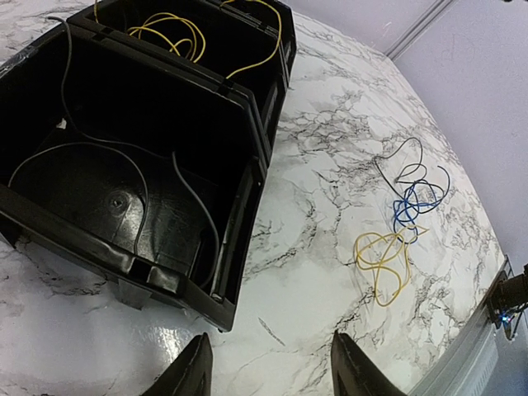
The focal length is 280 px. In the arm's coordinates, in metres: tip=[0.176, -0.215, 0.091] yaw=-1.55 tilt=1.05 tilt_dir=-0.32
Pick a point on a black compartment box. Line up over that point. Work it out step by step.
Black compartment box: pixel (76, 197)
Going straight down, the gripper lands at: (205, 348)
Error right in the picture ≈ -0.100 m
Error up in the picture ≈ 0.083 m
Picture right, in the arm's axes = (cos(yaw), sin(yaw)) = (cos(-1.55), sin(-1.55)) = (0.021, -1.000)
Picture up, in the arm's axes = (-sin(yaw), cos(yaw)) = (1.000, 0.021)
Move = error right × picture right + error up × picture up = -0.100 × (0.021, -1.000) + 0.083 × (1.000, 0.021) = (0.081, 0.102) m
Goal = tip + move = (0.176, -0.215) + (0.081, 0.102) = (0.257, -0.113) m
Length of the move = √(0.081² + 0.102²) = 0.130 m
Lined up before moving (within 0.02 m)? 0.130 ≥ 0.02, so no
